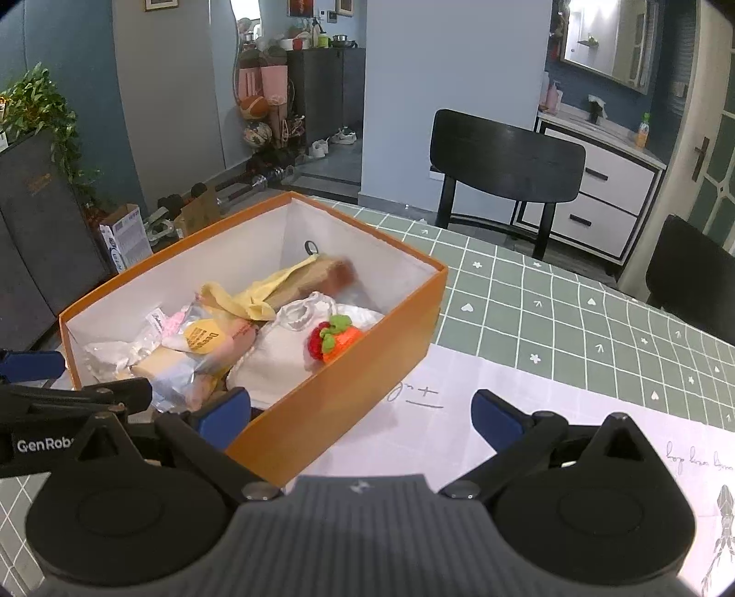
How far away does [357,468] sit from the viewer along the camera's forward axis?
0.28 metres

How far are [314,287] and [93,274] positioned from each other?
1.71m

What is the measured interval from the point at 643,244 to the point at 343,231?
6.341ft

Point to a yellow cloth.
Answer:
(257, 294)

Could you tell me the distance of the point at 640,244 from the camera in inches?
57.02

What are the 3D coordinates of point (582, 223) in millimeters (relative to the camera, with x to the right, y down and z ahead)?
(1246, -487, 1634)

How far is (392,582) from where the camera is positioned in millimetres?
35

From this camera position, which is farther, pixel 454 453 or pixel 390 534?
pixel 454 453

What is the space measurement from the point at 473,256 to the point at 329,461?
372 mm

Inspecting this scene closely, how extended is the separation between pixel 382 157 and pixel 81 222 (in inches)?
67.29

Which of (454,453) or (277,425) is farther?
(454,453)

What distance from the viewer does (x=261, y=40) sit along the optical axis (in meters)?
2.09

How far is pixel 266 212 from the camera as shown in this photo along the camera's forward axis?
36.8 centimetres

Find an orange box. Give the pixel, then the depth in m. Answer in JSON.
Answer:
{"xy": [349, 395], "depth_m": 0.258}

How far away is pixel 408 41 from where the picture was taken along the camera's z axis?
1349mm

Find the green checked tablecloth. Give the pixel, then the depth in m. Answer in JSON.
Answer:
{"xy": [574, 312], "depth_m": 0.426}

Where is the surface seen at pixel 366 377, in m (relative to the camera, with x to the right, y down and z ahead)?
(0.002, 0.054, 0.265)

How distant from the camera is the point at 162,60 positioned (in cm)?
144.7

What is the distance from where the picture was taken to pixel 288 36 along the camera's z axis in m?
2.23

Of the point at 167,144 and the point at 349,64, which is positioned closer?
the point at 167,144
